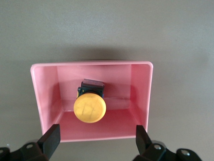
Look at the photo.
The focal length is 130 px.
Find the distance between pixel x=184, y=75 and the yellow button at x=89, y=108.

19.5 centimeters

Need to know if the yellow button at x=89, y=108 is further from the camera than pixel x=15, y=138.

no

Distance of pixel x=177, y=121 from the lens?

27.2 centimeters

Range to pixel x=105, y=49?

21.6 centimeters

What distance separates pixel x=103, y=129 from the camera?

20.3 centimeters

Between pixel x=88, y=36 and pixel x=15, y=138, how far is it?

23.7 centimeters

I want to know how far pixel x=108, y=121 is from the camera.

21.9 centimeters

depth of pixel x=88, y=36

20.8 centimeters

